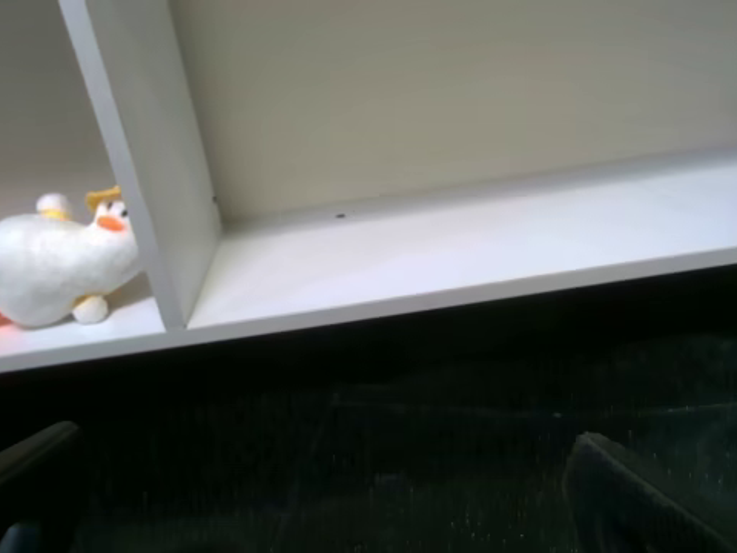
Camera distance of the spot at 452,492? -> 29.0 centimeters
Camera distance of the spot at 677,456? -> 29.6 centimeters
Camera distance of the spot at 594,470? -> 9.0 centimeters
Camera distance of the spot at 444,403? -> 35.4 centimeters
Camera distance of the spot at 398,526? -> 27.4 centimeters
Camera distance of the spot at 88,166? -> 42.2 centimeters
